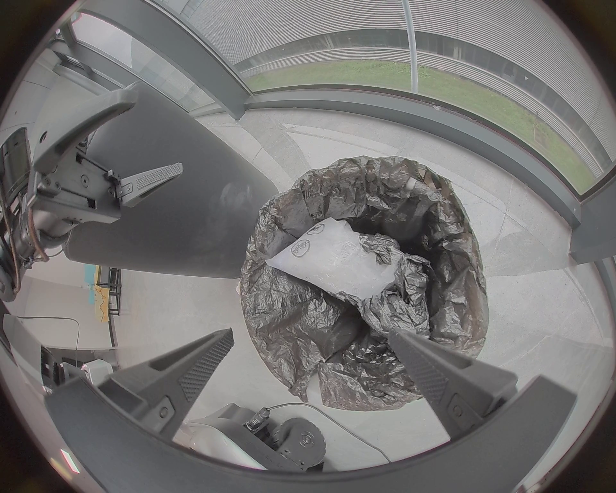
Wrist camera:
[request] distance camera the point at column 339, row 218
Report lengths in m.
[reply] 1.23 meters.
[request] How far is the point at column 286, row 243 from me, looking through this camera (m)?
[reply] 1.27 meters.
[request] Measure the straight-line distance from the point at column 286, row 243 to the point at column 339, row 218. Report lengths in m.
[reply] 0.44 meters.
